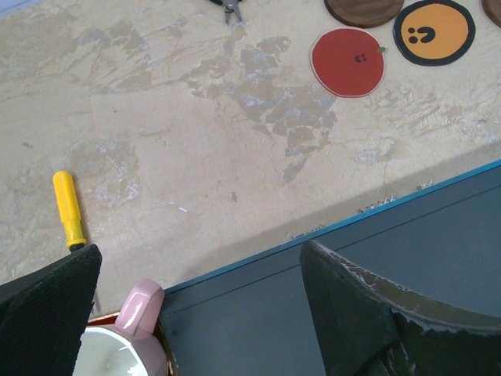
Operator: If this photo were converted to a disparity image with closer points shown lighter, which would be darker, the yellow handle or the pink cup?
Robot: The yellow handle
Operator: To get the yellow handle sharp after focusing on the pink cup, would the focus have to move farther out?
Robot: Yes
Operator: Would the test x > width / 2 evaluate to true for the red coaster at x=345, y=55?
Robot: Yes
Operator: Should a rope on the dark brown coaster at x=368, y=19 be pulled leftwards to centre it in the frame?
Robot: Yes
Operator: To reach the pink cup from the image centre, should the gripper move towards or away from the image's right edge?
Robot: Away from
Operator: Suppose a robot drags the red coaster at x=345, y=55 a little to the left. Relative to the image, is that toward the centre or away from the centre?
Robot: Toward the centre
